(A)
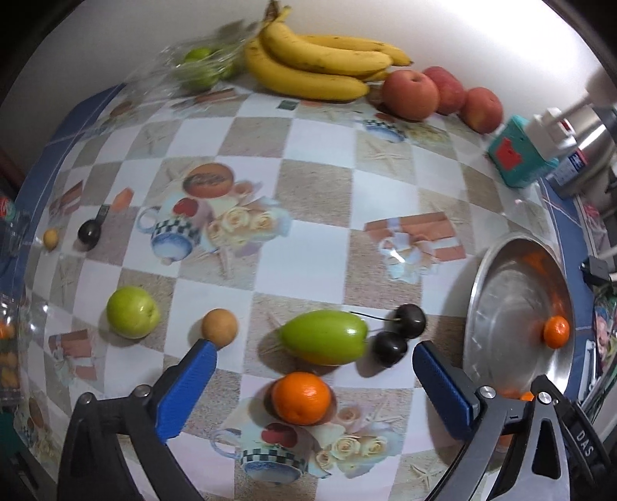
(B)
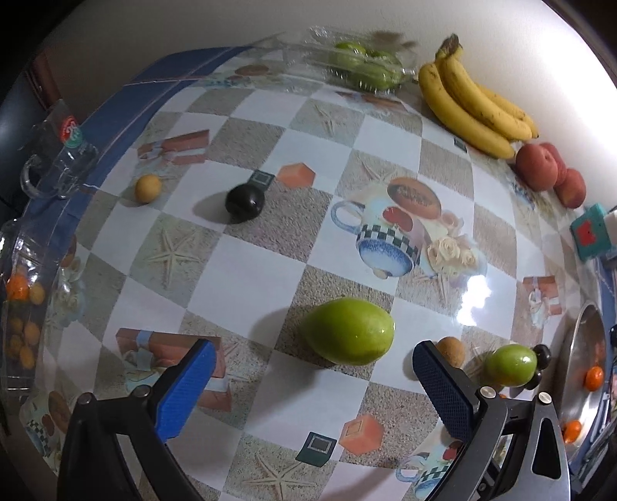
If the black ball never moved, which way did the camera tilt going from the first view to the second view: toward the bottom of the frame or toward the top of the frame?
toward the bottom of the frame
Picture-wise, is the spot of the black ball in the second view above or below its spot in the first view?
above
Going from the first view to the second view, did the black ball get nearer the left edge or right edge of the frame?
left edge
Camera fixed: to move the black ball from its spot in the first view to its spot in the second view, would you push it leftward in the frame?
yes
